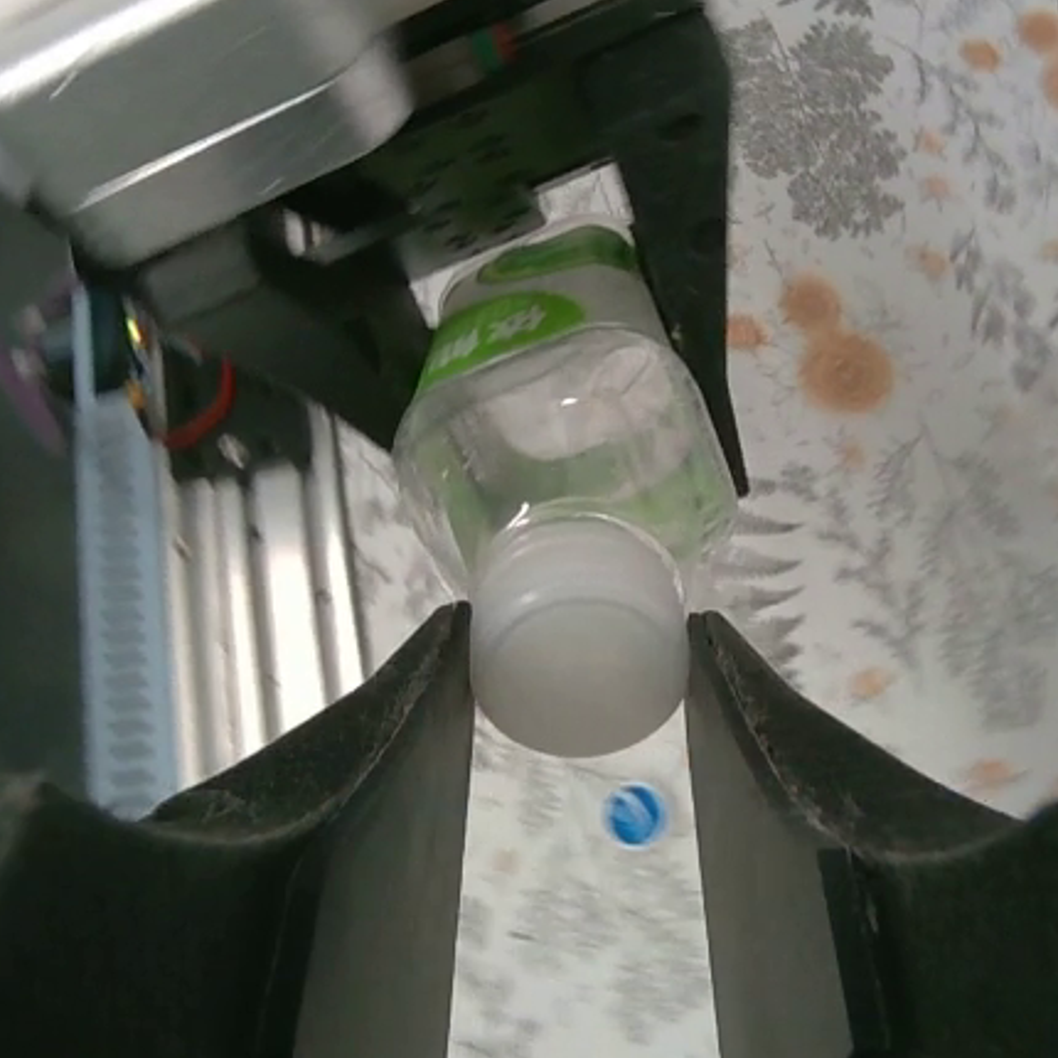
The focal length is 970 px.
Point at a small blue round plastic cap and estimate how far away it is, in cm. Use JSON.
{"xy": [638, 815], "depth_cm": 41.2}
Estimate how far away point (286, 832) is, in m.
0.06
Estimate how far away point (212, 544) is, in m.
0.47
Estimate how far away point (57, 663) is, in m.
0.46
